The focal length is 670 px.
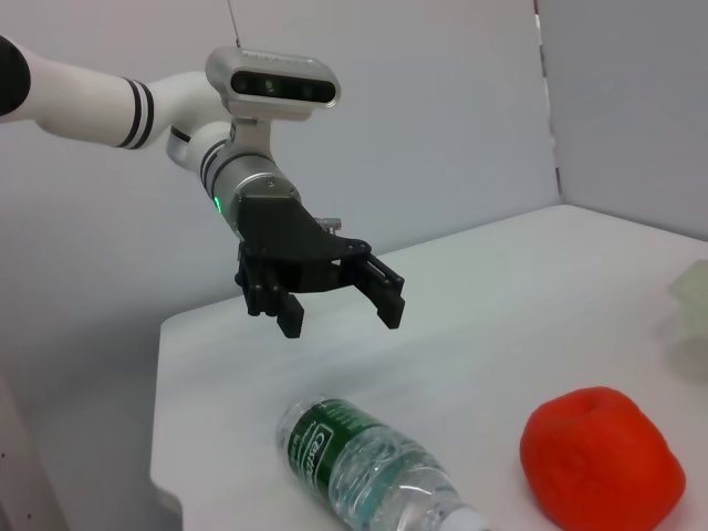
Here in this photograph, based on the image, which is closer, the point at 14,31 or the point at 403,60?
the point at 14,31

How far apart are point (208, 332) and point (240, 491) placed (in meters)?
0.345

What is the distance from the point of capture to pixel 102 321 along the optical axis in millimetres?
881

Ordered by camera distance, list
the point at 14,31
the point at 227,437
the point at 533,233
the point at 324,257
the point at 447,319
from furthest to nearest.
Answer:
the point at 533,233, the point at 14,31, the point at 447,319, the point at 227,437, the point at 324,257

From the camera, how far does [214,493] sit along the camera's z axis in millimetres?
478

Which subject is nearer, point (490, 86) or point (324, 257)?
point (324, 257)

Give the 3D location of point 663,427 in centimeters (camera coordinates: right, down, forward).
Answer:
(19.7, 10.5, 44.1)

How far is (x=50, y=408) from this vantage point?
2.935 ft

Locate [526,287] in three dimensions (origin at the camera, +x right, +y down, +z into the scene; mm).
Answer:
(177, 22, 722)

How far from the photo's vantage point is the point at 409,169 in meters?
0.943

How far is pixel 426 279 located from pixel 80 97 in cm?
45.3

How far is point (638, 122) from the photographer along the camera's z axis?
31.33 inches

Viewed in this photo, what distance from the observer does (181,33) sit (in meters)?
0.824

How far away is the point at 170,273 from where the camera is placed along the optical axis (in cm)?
88.9

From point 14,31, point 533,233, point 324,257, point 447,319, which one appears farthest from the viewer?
point 533,233

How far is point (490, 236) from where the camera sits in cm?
92.3

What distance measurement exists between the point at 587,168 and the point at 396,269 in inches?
11.84

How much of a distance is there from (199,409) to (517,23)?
0.667 meters

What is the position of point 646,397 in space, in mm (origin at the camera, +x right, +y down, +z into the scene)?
(202, 92, 478)

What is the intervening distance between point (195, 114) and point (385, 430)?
0.992ft

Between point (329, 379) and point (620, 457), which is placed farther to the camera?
point (329, 379)

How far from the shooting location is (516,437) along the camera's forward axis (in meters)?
0.464

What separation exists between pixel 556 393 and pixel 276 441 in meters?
0.218
